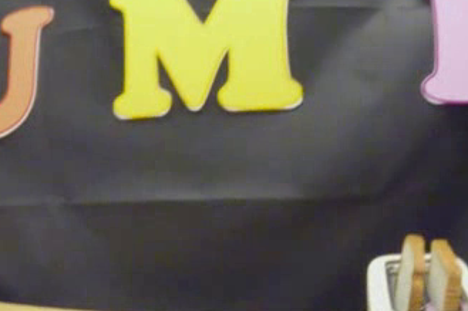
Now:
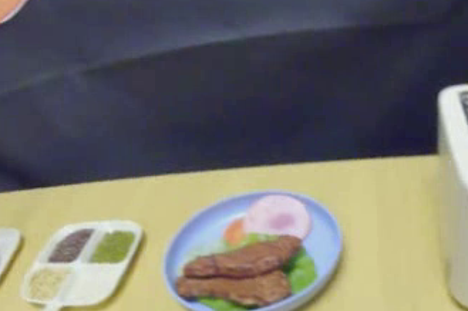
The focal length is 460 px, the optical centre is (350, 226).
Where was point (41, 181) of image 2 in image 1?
[12, 298]
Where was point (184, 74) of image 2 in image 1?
[153, 224]
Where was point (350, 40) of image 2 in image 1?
[301, 208]
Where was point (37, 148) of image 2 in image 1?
[12, 265]
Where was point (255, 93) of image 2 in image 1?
[213, 249]
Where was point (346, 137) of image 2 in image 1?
[291, 296]
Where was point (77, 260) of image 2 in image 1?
out of view
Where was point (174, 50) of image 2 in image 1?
[147, 200]
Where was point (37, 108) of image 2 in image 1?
[18, 228]
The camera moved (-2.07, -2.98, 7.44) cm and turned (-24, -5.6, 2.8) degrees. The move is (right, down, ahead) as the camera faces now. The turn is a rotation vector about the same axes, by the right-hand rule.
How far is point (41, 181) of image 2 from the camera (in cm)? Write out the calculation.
Same point in image 1: (12, 298)
Lens distortion: too large to triangulate
Depth ≈ 78.0 cm
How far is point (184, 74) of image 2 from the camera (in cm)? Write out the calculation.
Same point in image 1: (153, 224)
Lens distortion: too large to triangulate
Depth ≈ 67.6 cm
